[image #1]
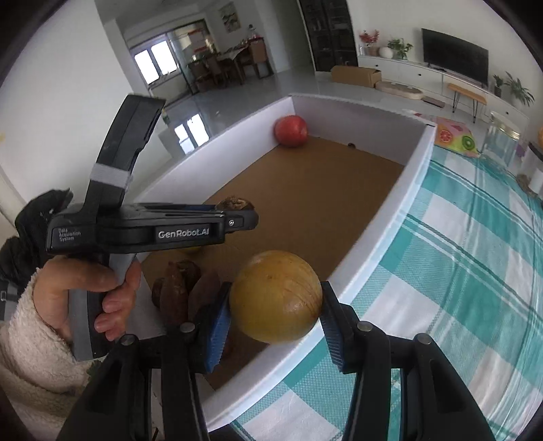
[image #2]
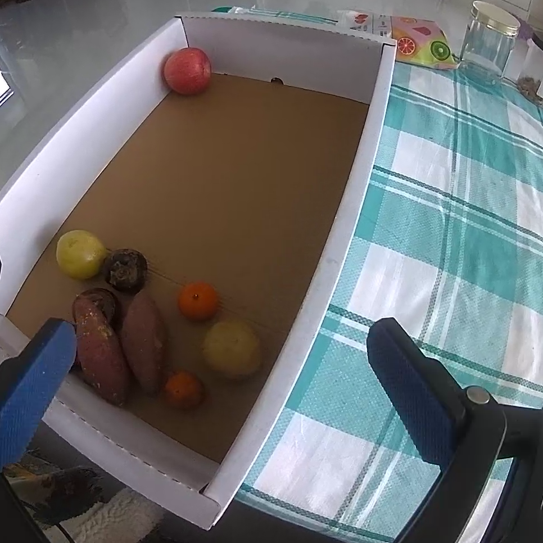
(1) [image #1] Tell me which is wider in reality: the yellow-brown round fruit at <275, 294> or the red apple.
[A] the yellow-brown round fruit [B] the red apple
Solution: B
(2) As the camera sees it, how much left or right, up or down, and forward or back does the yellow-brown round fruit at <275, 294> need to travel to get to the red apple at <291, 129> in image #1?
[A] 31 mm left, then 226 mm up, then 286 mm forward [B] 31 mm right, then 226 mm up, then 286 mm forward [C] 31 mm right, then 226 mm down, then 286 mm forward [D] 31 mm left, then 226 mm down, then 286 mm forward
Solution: B
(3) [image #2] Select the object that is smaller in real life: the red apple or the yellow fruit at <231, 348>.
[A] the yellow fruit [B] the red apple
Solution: A
